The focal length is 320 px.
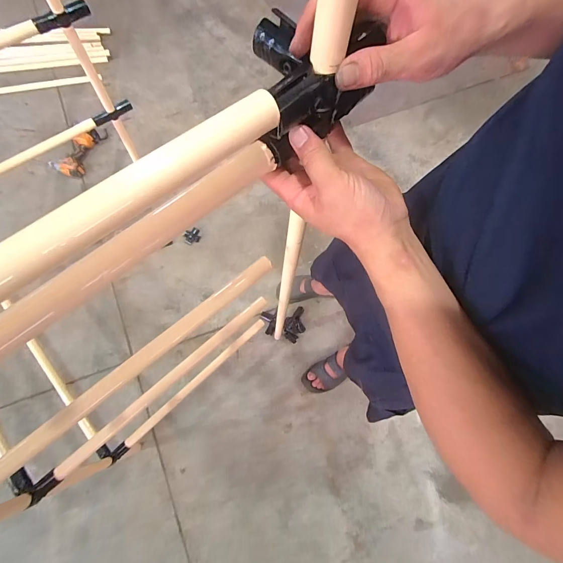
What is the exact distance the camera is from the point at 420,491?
46.76 inches

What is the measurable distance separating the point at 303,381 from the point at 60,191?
144.0 cm

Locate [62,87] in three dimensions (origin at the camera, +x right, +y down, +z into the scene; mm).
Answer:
(-1227, -1087, 1798)

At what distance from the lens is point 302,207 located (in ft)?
0.947

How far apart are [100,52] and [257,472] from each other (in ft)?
7.591

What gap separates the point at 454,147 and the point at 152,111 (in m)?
1.632

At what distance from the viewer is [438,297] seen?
279 millimetres

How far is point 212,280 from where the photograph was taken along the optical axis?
1441 mm

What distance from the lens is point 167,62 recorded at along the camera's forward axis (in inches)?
72.24

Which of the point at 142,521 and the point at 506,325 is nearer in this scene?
the point at 506,325

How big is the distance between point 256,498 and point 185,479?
0.898 feet

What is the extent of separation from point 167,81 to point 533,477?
7.132 feet

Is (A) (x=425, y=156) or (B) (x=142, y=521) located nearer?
(B) (x=142, y=521)

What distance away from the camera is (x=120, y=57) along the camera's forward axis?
6.023 ft

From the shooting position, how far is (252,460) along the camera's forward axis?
3.933 ft

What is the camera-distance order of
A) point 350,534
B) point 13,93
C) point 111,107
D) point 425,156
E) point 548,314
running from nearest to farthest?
point 548,314 < point 111,107 < point 350,534 < point 425,156 < point 13,93

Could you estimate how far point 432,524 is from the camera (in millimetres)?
1163

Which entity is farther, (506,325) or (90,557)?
(90,557)

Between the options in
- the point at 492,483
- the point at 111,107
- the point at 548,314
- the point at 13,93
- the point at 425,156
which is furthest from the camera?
the point at 13,93

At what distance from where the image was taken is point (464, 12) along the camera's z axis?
23.8cm

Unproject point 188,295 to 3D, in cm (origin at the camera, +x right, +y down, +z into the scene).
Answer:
(-40.8, 6.3, 140.5)

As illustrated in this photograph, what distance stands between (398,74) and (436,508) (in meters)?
1.440

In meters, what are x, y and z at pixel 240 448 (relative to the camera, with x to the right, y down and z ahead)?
(-0.156, 0.625, 1.206)
